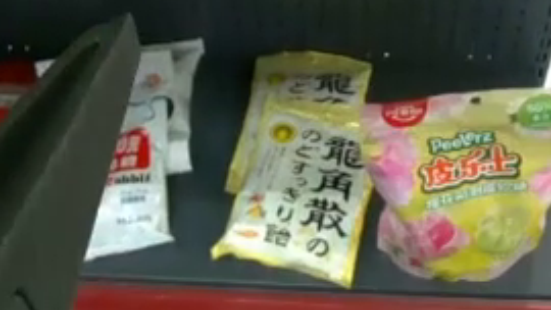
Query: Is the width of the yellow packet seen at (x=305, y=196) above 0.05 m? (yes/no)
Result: Yes.
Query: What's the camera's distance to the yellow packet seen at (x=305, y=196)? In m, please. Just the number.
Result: 0.640
